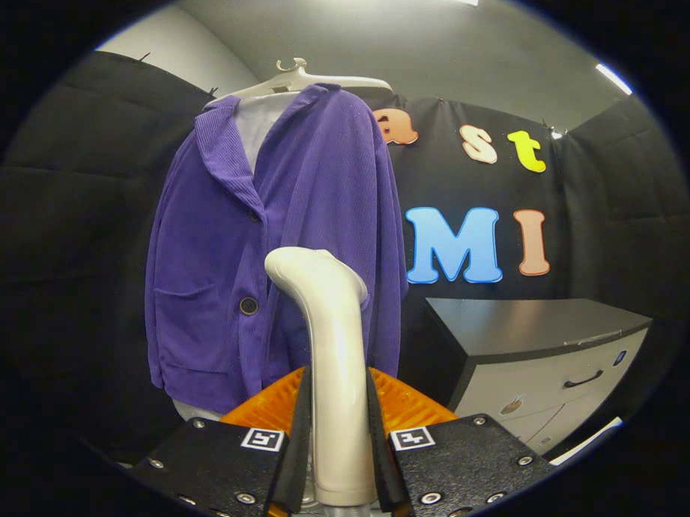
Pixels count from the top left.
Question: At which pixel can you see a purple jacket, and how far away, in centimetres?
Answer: (299, 231), 27 centimetres

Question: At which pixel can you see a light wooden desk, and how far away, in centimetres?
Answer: I don't see a light wooden desk.

